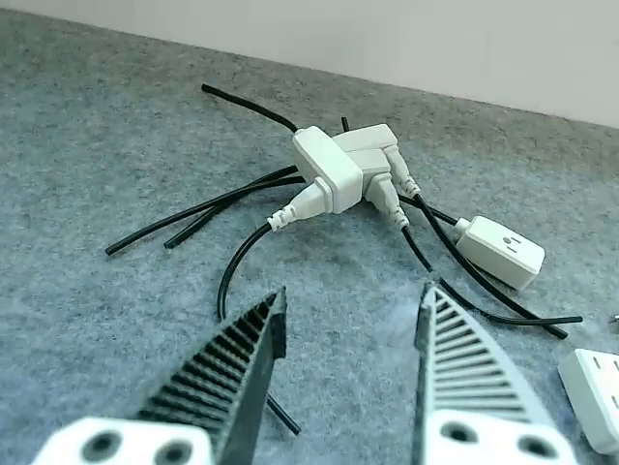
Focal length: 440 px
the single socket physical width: 3 cm.
